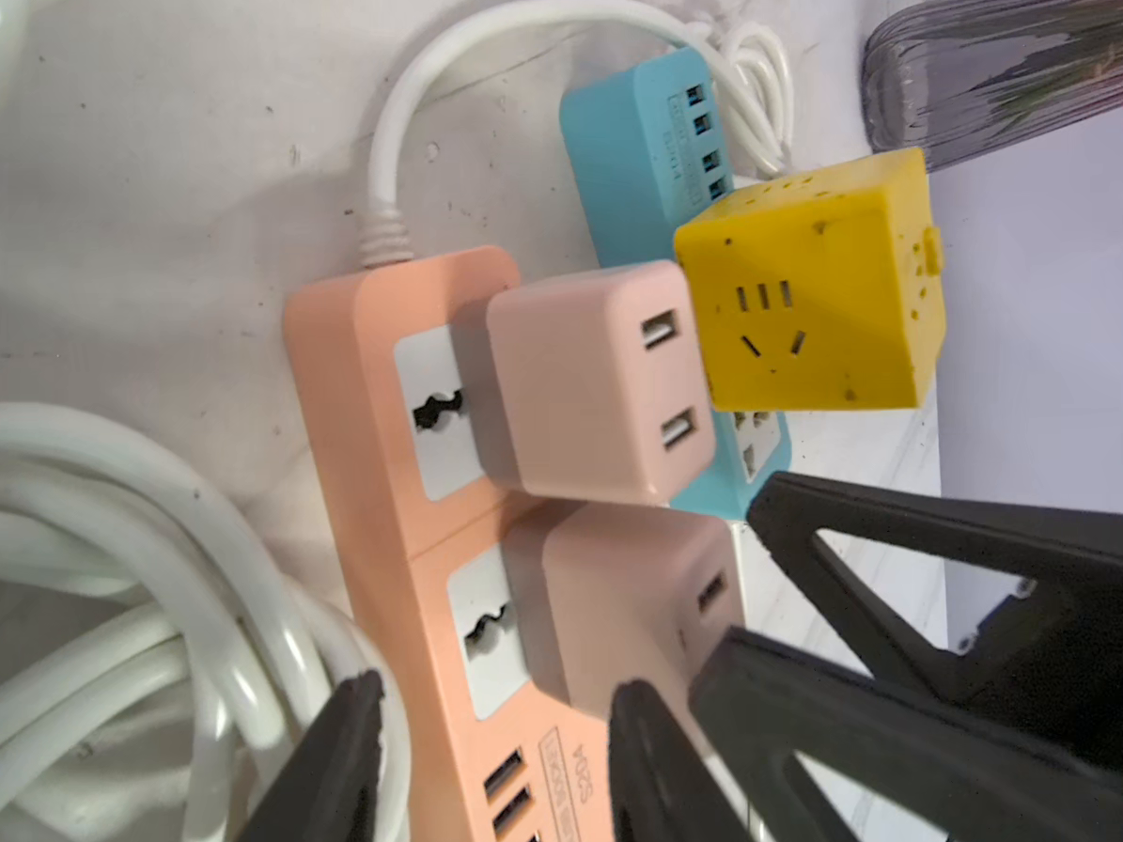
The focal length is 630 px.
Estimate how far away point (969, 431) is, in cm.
55.1
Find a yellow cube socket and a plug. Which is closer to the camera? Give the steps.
Yellow cube socket: at (811, 257), depth ≈ 17.6 cm
Plug: at (579, 355), depth ≈ 12.3 cm
Compare the depths: 12.3 < 17.6
Closer: plug
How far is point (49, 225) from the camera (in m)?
0.114
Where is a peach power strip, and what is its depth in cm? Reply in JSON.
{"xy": [510, 814], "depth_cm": 15.3}
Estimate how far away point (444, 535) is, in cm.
14.0
